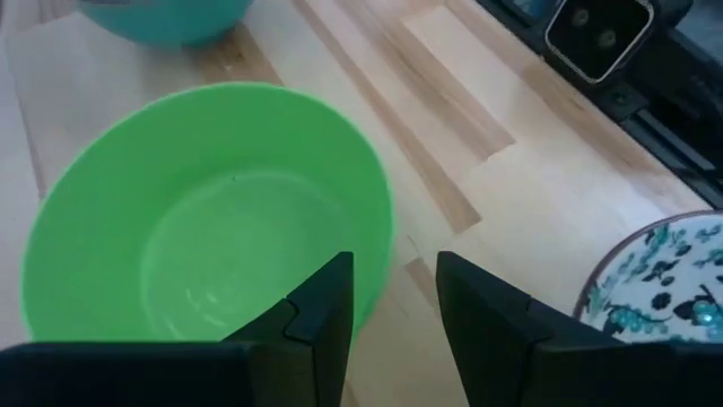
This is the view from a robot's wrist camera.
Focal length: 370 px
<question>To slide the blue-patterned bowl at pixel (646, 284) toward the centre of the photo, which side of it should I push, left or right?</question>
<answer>Right</answer>
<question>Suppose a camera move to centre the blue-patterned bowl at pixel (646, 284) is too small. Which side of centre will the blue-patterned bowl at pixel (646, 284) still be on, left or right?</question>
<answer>Right</answer>
